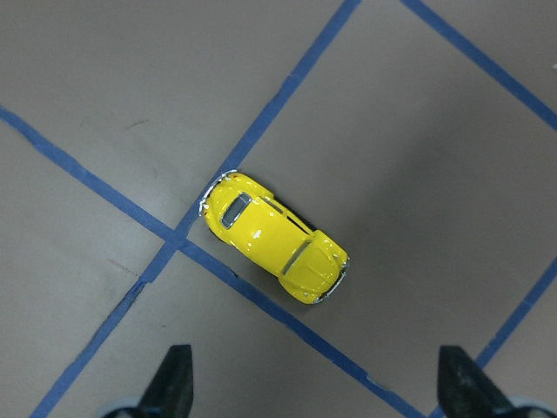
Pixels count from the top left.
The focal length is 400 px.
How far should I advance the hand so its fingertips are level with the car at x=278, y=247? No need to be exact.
approximately 87 mm
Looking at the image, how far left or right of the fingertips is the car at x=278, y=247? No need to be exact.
15 mm left
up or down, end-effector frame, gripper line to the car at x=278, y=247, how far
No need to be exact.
25 mm up
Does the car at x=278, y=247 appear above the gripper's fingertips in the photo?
yes
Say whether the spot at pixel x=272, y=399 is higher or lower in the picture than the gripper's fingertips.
lower
